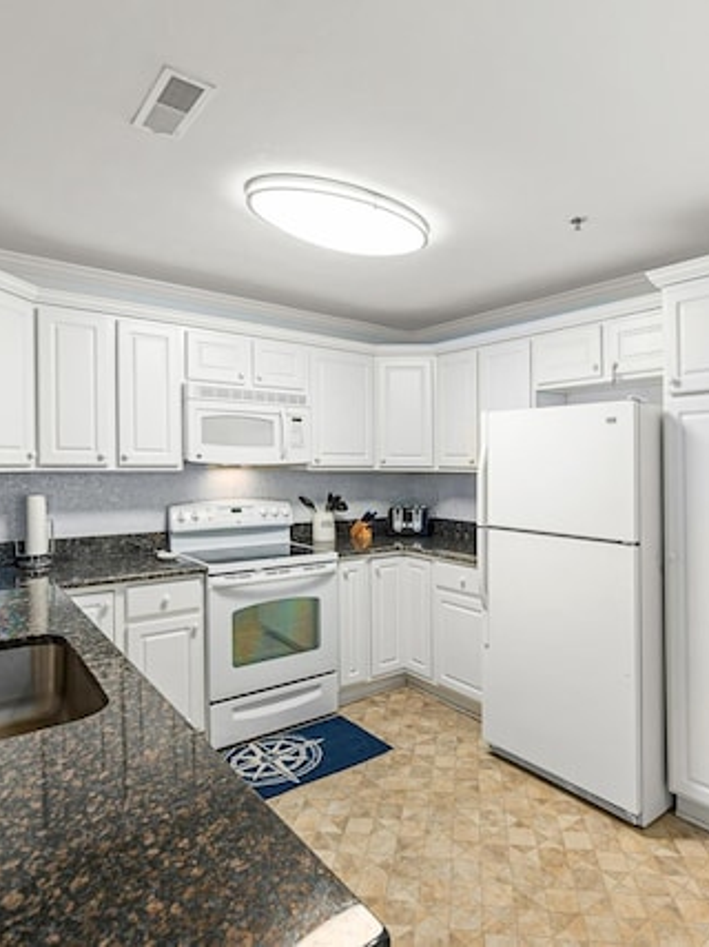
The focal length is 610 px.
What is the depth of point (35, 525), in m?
2.850
